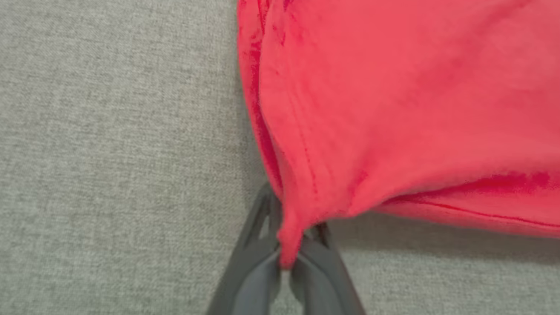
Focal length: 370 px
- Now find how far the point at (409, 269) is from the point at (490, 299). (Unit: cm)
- Approximately 3.6 cm.
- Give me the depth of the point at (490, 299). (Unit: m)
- Approximately 0.138 m.
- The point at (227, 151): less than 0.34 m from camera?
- Yes.
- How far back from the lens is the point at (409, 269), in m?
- Approximately 0.135 m.
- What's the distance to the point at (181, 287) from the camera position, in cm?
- Approximately 11.1 cm.
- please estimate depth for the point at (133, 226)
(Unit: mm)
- Approximately 117 mm.
